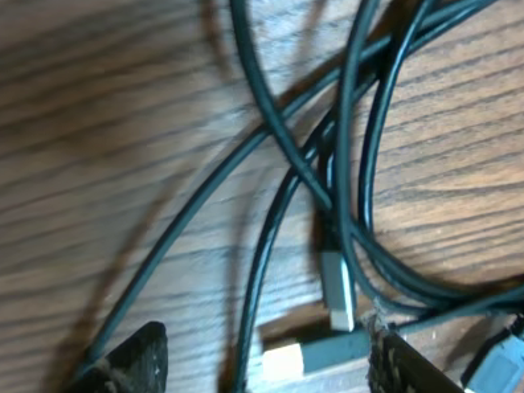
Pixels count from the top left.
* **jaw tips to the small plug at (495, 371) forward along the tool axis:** 2.1 inches
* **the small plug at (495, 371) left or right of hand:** right
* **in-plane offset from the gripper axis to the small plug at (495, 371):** 3.5 inches right, 2.6 inches down
